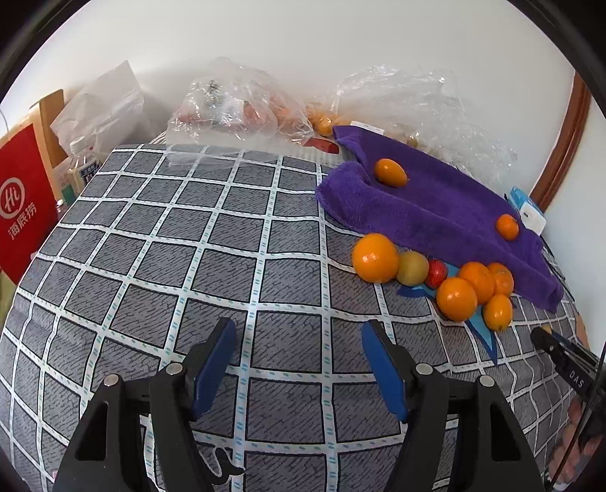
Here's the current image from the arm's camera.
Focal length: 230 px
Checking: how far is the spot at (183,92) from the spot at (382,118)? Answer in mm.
It comes to 411 mm.

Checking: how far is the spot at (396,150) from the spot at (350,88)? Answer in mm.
It comes to 148 mm.

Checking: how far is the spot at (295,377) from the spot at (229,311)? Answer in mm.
It comes to 51 mm.

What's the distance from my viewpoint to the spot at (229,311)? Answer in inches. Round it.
I'd estimate 5 in.

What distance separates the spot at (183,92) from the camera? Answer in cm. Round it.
It's 35 cm away.

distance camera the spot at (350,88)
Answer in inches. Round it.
Roughly 12 in.

